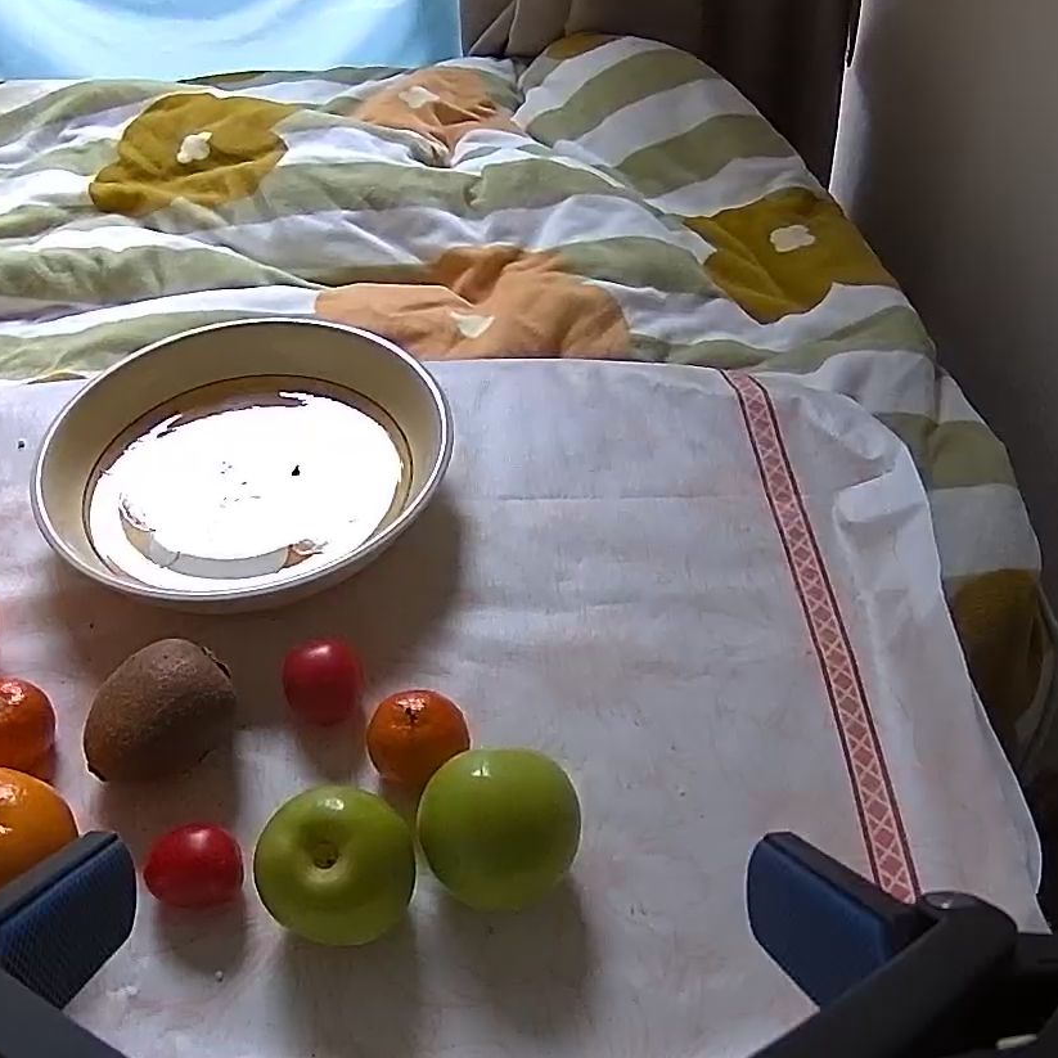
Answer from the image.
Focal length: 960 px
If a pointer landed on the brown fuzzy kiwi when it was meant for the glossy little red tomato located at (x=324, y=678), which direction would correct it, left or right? right
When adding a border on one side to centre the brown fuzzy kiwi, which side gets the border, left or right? left
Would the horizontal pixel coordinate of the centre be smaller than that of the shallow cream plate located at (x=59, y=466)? no
